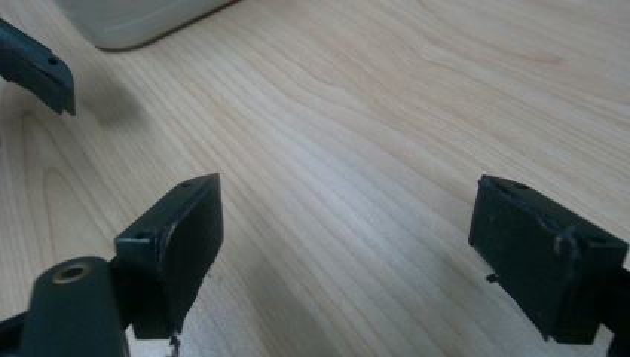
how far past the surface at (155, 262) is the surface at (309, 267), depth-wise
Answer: 5.1 cm.
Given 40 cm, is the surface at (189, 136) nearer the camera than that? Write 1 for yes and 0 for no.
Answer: 1
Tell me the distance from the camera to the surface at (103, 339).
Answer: 4.4 cm.
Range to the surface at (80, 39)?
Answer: 20.5 cm.
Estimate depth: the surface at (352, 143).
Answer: 14.2 cm.
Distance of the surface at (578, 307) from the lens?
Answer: 6.3 cm.
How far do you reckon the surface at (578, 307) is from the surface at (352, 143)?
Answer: 9.5 cm.
